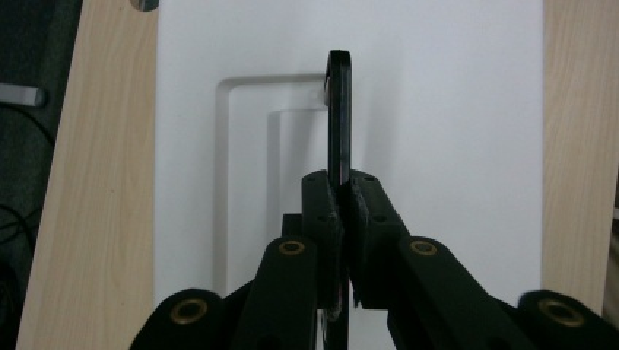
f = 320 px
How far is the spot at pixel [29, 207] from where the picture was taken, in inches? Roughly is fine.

About 45 in.

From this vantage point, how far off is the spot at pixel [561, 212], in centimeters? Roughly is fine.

About 30 cm.

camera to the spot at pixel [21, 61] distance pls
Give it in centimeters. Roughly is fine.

About 120 cm.

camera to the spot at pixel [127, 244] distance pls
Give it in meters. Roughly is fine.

About 0.36 m.

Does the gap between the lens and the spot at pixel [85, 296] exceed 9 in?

Yes.

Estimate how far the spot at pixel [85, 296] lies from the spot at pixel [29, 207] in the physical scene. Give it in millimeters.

About 1096 mm.

